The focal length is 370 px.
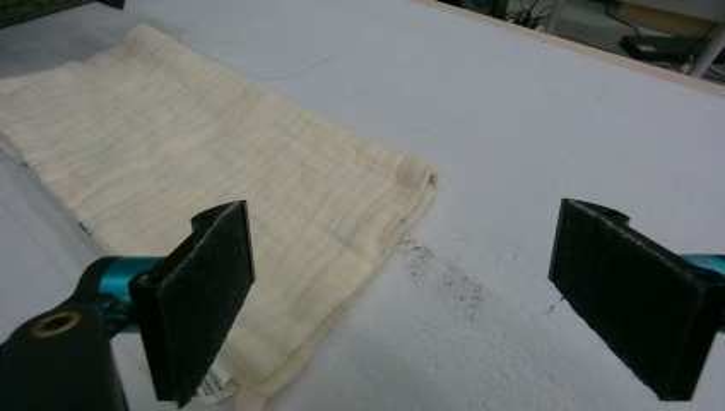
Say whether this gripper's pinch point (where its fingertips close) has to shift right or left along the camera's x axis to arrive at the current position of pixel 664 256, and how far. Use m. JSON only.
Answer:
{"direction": "right", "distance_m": 0.047}

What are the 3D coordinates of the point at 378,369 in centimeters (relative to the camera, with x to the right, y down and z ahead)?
(0.7, 6.6, 14.9)

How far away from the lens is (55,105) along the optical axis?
0.263 metres

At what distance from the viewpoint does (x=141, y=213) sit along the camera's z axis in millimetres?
198

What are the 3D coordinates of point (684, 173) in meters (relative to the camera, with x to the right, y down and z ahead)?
(0.206, -0.020, 0.235)

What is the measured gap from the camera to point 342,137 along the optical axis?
245 millimetres

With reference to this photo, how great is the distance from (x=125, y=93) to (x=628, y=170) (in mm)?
354

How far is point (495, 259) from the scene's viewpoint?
0.612ft

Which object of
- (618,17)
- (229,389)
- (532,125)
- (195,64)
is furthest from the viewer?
(618,17)

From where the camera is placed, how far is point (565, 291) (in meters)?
0.095

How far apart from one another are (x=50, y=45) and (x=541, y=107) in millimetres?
416

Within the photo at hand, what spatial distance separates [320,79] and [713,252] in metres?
0.271

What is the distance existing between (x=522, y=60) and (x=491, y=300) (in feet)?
0.817

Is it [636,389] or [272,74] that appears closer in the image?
[636,389]

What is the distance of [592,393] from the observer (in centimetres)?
14.5

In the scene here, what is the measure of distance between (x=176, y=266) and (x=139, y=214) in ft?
0.512

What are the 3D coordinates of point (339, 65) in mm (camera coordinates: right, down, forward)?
(-19, -117, 312)

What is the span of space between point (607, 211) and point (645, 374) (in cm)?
3.5

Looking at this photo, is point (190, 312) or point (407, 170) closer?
point (190, 312)

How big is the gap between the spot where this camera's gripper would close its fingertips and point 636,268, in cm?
6.1

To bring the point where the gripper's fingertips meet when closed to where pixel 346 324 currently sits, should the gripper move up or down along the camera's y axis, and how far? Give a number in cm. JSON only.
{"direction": "down", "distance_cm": 4.5}

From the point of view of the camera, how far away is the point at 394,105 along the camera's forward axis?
0.903 ft

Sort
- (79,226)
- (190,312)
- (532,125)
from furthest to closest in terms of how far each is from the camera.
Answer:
(532,125) > (79,226) > (190,312)

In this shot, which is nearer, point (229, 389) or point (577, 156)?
point (229, 389)

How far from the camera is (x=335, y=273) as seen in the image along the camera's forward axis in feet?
0.583

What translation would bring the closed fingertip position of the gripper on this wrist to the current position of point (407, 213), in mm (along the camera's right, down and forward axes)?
(16, -2, 90)

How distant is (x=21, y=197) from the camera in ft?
0.668
